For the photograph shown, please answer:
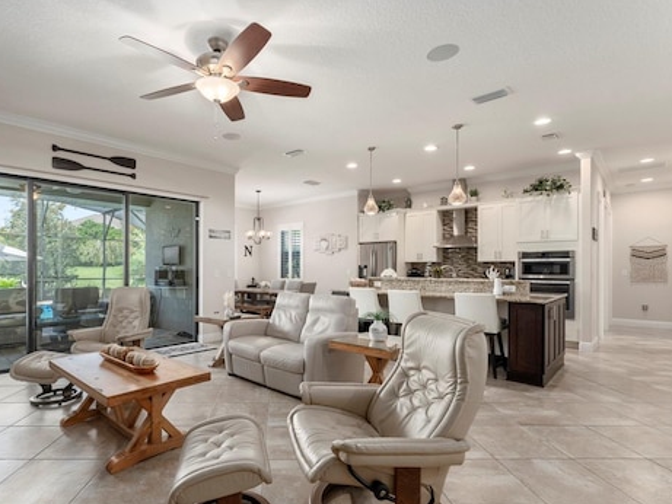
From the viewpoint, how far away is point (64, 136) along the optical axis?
4460 mm

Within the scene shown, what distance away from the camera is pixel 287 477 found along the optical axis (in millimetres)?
2202

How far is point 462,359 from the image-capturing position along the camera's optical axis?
1.82 metres

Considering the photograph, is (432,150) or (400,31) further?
(432,150)

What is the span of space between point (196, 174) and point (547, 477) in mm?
5695

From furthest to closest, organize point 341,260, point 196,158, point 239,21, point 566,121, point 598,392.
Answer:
point 341,260, point 196,158, point 566,121, point 598,392, point 239,21

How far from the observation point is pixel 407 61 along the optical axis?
337 cm

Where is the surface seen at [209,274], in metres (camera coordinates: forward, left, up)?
(6.14, 2.14, -0.38)

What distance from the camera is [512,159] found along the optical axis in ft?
21.8

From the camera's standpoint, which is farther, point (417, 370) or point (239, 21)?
point (239, 21)

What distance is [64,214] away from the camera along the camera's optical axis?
15.2ft

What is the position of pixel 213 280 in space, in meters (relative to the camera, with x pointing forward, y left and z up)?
(6.21, 2.10, -0.48)

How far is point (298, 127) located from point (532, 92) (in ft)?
8.12

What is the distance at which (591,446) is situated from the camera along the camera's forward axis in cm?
289

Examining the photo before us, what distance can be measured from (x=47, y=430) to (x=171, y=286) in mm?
3542

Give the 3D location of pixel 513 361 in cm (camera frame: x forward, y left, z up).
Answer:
(450, -193, -124)

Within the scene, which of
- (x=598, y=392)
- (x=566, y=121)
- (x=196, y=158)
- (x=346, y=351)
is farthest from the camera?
(x=196, y=158)

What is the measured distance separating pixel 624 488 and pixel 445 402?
140 centimetres

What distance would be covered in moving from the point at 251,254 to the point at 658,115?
8.27m

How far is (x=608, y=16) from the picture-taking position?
295 cm

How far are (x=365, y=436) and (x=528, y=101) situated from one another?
387cm

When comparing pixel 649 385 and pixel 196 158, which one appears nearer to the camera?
pixel 649 385

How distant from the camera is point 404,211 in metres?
8.40
